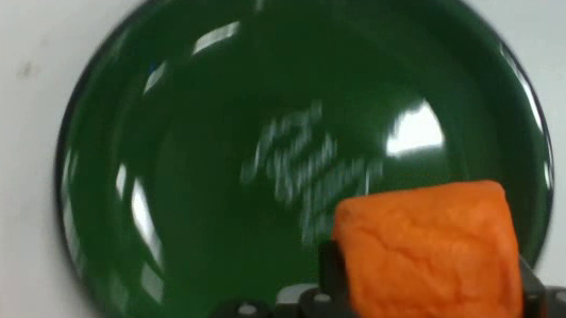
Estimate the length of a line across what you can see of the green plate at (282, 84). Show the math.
Real span ≈ 23.9 cm
Edges: (57, 198), (523, 73)
Apparent span = √((523 − 57)² + (198 − 73)²) = 482 px
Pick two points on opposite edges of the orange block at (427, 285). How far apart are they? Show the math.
Real span ≈ 3.8 cm
Edges: (350, 296), (519, 272)
Apparent span = √((519 − 350)² + (296 − 272)²) = 171 px
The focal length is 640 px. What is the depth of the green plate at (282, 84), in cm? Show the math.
Distance from the camera = focal length × real span / apparent span = 640 × 23.9 / 482 = 31.7 cm
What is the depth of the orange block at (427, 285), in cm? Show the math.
Distance from the camera = focal length × real span / apparent span = 640 × 3.8 / 171 = 14.2 cm
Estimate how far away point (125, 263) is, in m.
0.304
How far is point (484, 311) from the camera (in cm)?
13.9
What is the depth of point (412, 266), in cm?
14.4
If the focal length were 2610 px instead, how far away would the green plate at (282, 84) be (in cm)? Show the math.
Distance from the camera = focal length × real span / apparent span = 2610 × 23.9 / 482 = 129.4 cm
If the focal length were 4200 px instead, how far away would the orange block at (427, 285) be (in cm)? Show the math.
Distance from the camera = focal length × real span / apparent span = 4200 × 3.8 / 171 = 93.3 cm
